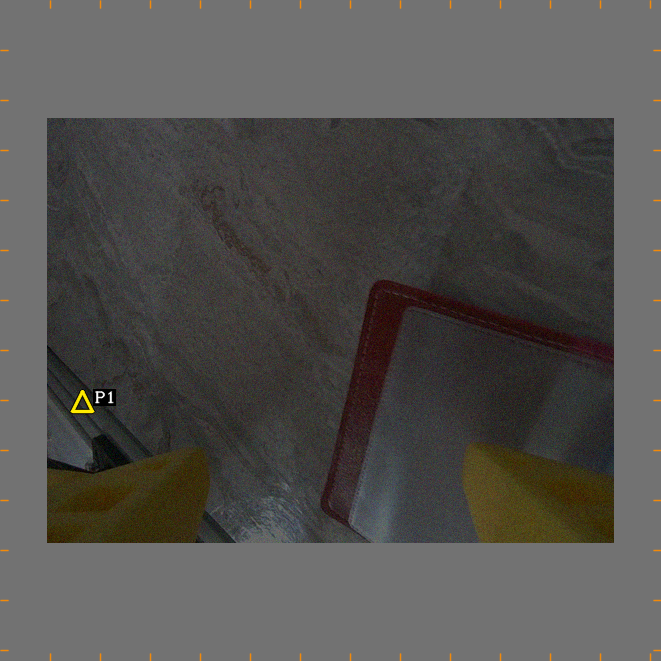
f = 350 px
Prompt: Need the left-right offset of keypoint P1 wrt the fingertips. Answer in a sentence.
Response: Measured sideways from the fingers, the position of keypoint P1 is 10.8 in left.

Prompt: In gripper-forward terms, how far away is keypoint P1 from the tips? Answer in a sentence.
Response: Ignoring sideways offset, keypoint P1 is ahead of the fingertips along the tool axis by 9.4 in.

